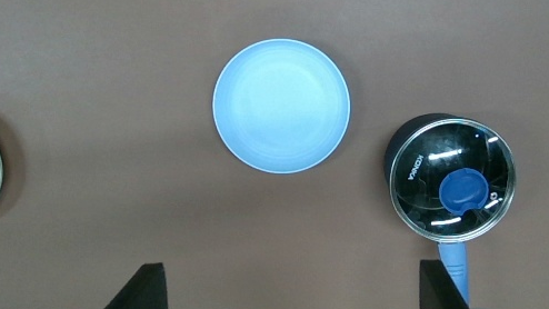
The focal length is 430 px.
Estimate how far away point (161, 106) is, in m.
0.645
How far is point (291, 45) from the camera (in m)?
0.624
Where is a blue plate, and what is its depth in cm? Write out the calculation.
Position in the image: (280, 99)
Opposite edges: (213, 106), (349, 106)
Apparent size = 349 - 213 = 136 px
True size ≈ 19.7 cm
Distance from the camera = focal length · true size / apparent size = 430 · 19.7 / 136 = 62.3 cm
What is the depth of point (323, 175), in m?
0.658
